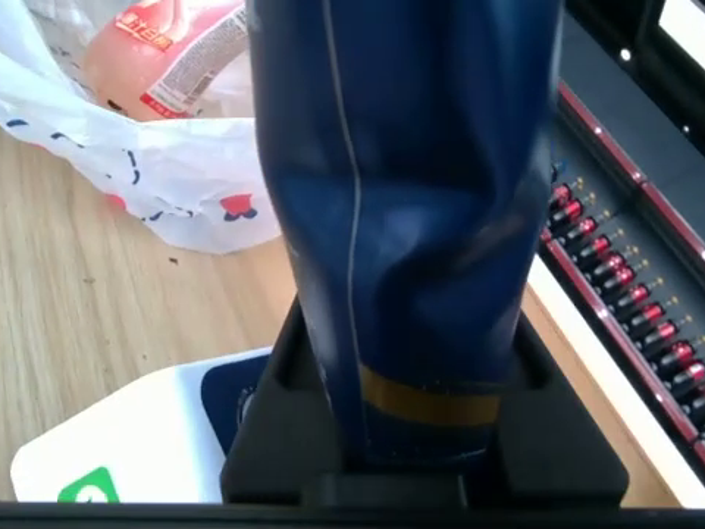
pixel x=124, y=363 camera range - 201 millimetres
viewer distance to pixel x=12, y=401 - 156 millimetres
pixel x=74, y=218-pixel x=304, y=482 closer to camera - pixel x=304, y=482
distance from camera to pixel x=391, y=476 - 65 millimetres
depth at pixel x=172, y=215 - 260 millimetres
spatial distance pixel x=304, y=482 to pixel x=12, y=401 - 138 millimetres
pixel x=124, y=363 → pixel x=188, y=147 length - 97 millimetres
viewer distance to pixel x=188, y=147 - 213 millimetres
